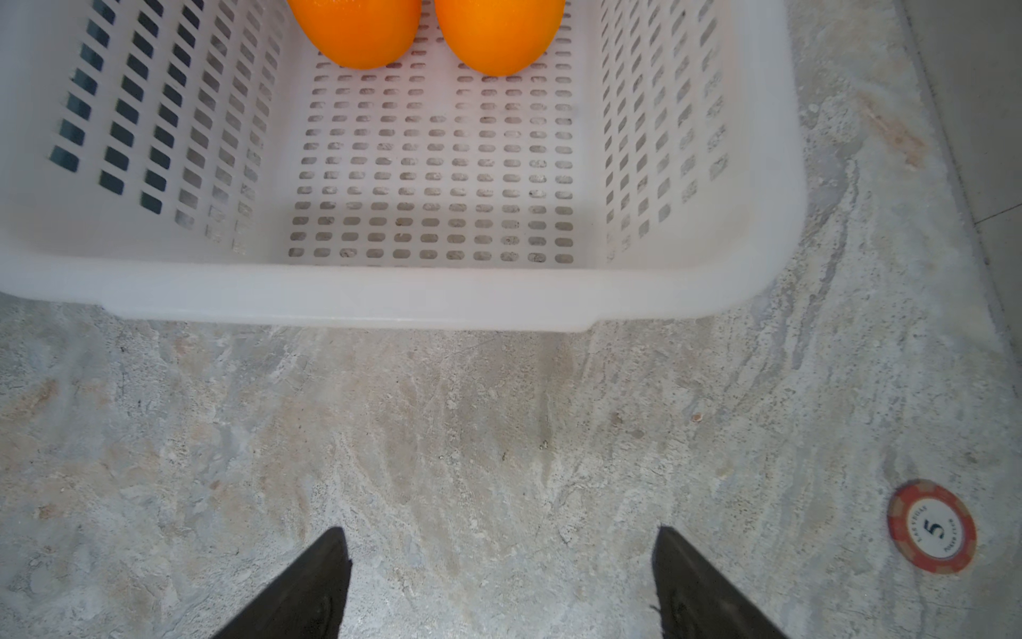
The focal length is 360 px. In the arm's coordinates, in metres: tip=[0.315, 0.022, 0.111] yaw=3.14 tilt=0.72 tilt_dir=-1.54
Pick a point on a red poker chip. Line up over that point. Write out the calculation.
Red poker chip: at (917, 504)
Spot straight below the gripper: (502, 491)
Error right in the picture ≈ 0.215 m
Error up in the picture ≈ -0.004 m
Picture right, in the arm's axes = (cos(yaw), sin(yaw)) = (cos(3.14), sin(3.14)) = (-1.000, 0.002)
Picture up, in the arm's axes = (-sin(yaw), cos(yaw)) = (-0.002, -1.000)
Move = error right × picture right + error up × picture up = 0.215 × (-1.000, 0.002) + (-0.004) × (-0.002, -1.000) = (-0.215, 0.004) m
Goal = tip + move = (0.315, 0.022) + (-0.215, 0.004) = (0.100, 0.026) m
Distance to move = √((-0.215)² + 0.004²) = 0.215 m
Lined up already (within 0.02 m)? 0.215 ≥ 0.02, so no
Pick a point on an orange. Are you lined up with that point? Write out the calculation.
Orange: at (363, 32)
Spot straight below the gripper: (502, 491)
Error right in the picture ≈ -0.076 m
Error up in the picture ≈ 0.231 m
Picture right, in the arm's axes = (cos(yaw), sin(yaw)) = (cos(3.14), sin(3.14)) = (-1.000, 0.002)
Picture up, in the arm's axes = (-sin(yaw), cos(yaw)) = (-0.002, -1.000)
Move = error right × picture right + error up × picture up = -0.076 × (-1.000, 0.002) + 0.231 × (-0.002, -1.000) = (0.076, -0.231) m
Goal = tip + move = (0.315, 0.022) + (0.076, -0.231) = (0.391, -0.209) m
Distance to move = √(0.076² + (-0.231)²) = 0.243 m
Lined up (within 0.02 m)? 0.243 ≥ 0.02, so no
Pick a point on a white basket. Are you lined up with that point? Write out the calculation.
White basket: at (221, 176)
Spot straight below the gripper: (502, 491)
Error right in the picture ≈ -0.147 m
Error up in the picture ≈ 0.151 m
Picture right, in the arm's axes = (cos(yaw), sin(yaw)) = (cos(3.14), sin(3.14)) = (-1.000, 0.002)
Picture up, in the arm's axes = (-sin(yaw), cos(yaw)) = (-0.002, -1.000)
Move = error right × picture right + error up × picture up = -0.147 × (-1.000, 0.002) + 0.151 × (-0.002, -1.000) = (0.147, -0.151) m
Goal = tip + move = (0.315, 0.022) + (0.147, -0.151) = (0.462, -0.129) m
Distance to move = √(0.147² + (-0.151)²) = 0.211 m
Lined up (within 0.02 m)? 0.211 ≥ 0.02, so no
